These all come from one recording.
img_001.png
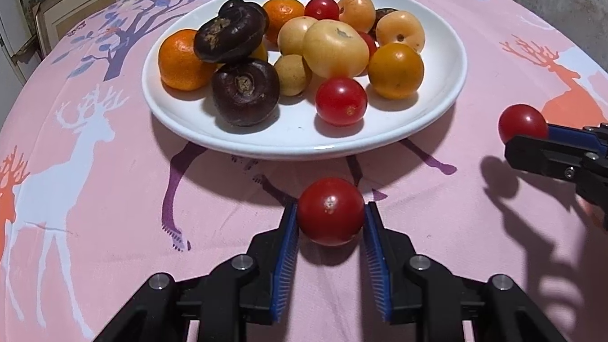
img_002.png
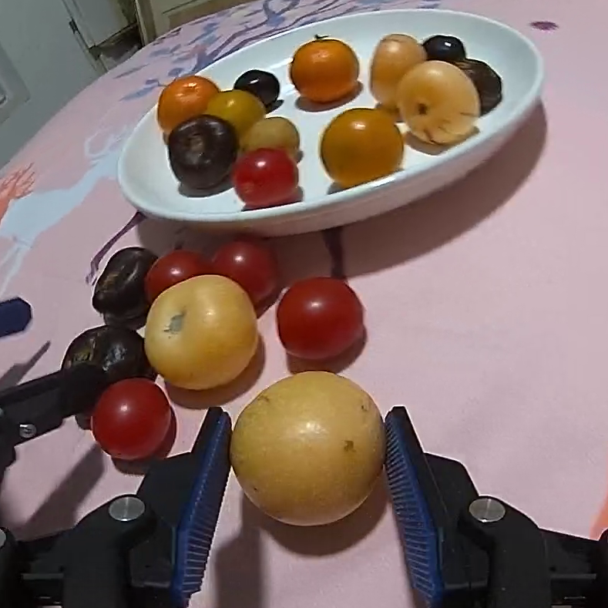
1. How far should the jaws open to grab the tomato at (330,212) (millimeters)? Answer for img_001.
28 millimetres
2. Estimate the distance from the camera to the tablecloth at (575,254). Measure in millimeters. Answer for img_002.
165 millimetres
